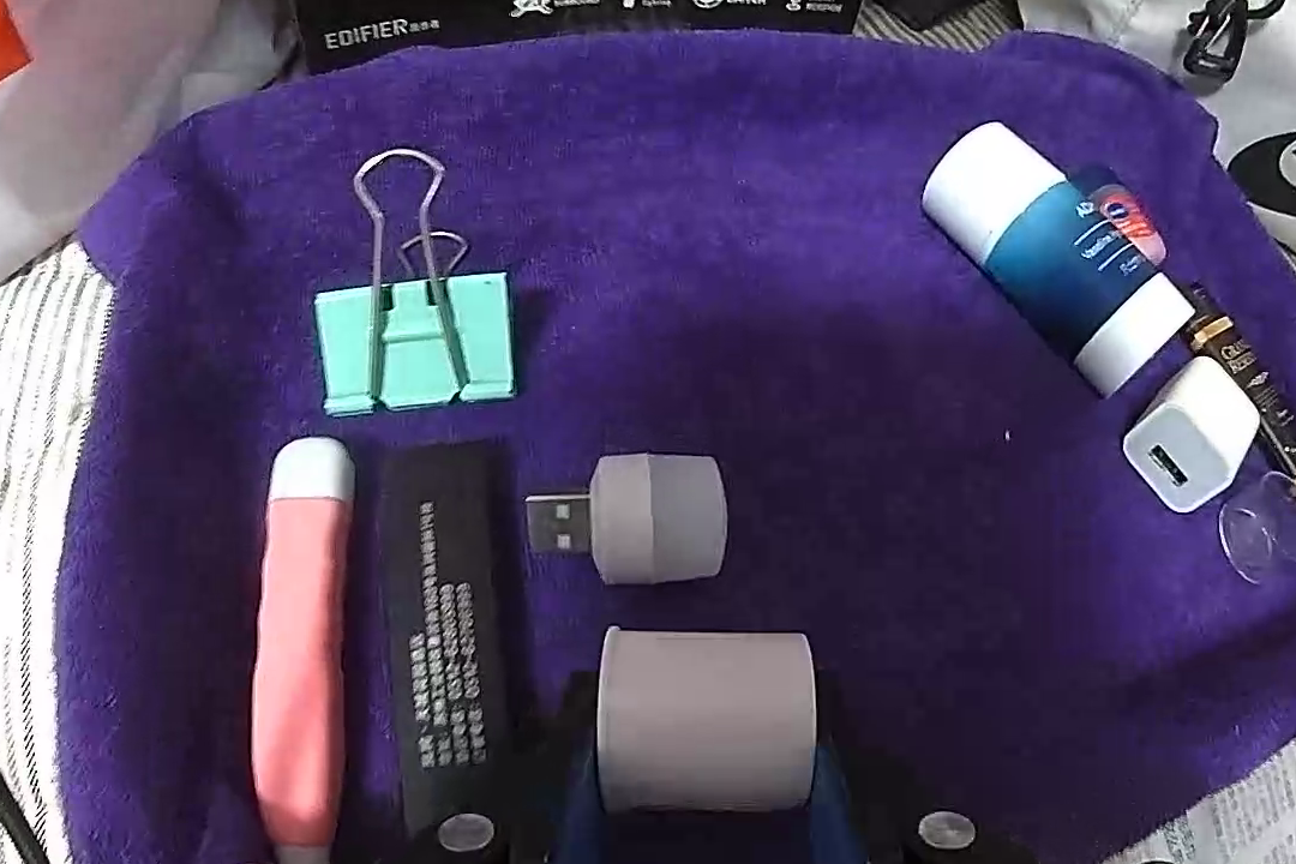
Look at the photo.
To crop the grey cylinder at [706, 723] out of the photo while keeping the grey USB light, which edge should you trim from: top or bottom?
bottom
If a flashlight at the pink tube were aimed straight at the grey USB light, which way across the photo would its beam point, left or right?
right
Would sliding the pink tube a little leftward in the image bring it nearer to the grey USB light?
no
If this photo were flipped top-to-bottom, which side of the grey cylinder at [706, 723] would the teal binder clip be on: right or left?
left
